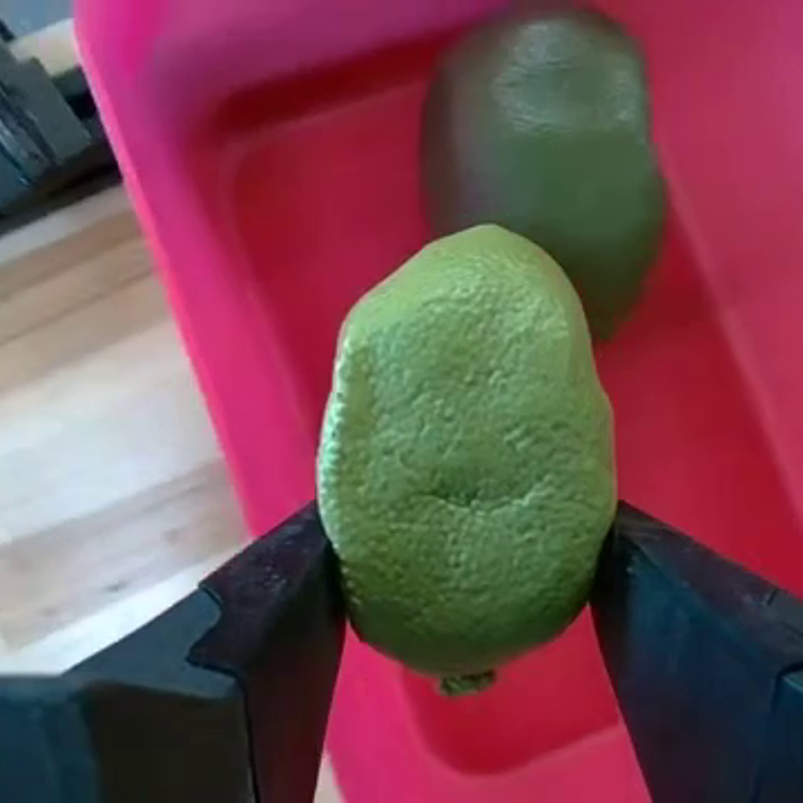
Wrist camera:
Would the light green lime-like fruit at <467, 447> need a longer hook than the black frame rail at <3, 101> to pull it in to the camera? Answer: No
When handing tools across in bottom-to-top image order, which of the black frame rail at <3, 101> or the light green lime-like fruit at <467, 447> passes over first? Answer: The light green lime-like fruit
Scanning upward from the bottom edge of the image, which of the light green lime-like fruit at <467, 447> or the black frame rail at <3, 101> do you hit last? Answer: The black frame rail
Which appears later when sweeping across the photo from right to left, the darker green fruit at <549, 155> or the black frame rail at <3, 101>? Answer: The black frame rail
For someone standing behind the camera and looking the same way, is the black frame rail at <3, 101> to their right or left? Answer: Left
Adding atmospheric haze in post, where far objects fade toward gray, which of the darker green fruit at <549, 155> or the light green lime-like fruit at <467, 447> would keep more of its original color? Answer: The light green lime-like fruit
